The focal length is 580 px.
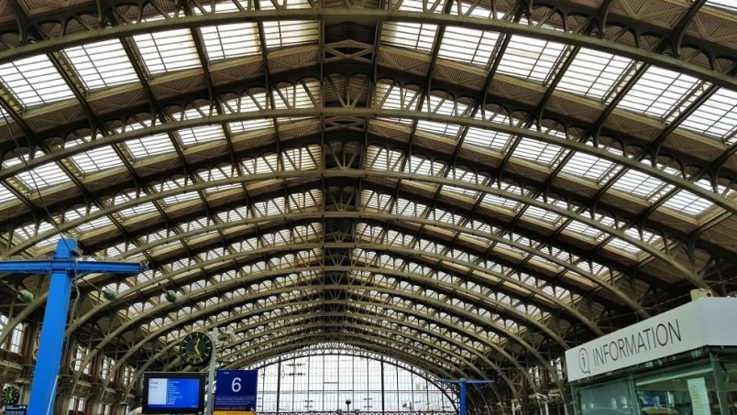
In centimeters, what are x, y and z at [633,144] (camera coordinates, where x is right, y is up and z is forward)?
(1086, 259, 2360)

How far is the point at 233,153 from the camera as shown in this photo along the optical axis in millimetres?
28524

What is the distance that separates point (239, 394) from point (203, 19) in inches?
435

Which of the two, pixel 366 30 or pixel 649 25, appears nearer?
pixel 649 25

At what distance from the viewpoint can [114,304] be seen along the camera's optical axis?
151ft

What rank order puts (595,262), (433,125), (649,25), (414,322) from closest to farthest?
1. (649,25)
2. (433,125)
3. (595,262)
4. (414,322)

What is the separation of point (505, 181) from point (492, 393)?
56.6 meters

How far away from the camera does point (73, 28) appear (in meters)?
18.4

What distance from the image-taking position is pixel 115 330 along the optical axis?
155 feet

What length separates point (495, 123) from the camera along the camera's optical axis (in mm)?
22723

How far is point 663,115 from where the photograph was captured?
2249 cm

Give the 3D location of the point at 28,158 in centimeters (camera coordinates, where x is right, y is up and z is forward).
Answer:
(-1369, 200, 2305)

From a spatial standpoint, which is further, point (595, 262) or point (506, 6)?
point (595, 262)

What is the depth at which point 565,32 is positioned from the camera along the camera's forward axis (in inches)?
677

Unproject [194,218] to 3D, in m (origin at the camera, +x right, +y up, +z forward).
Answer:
(-10.43, -0.66, 34.45)

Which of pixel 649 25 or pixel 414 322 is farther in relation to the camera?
pixel 414 322

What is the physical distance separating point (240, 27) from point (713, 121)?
18.1 meters

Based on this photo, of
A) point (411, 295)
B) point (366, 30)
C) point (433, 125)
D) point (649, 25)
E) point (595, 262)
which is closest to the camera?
point (649, 25)

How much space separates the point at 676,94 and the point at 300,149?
17277mm

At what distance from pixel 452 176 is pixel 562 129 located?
749 centimetres

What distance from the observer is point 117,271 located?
15457mm

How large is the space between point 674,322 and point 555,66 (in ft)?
46.0

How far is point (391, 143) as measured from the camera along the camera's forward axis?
29.1 metres
